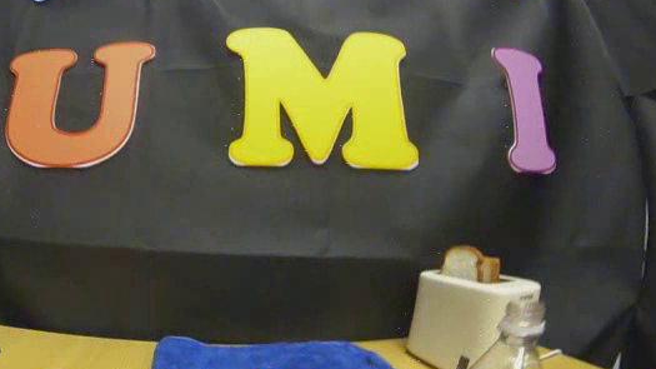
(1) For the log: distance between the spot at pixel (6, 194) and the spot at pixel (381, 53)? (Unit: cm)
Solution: ~78.0 cm
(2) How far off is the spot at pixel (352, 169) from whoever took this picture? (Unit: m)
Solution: ~0.693 m
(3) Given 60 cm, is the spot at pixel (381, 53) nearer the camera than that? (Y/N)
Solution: N
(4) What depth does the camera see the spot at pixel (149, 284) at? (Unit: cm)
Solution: ~57.9 cm
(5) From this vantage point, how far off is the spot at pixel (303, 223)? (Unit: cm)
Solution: ~65.5 cm
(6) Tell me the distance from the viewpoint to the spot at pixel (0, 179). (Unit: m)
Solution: ~0.545 m
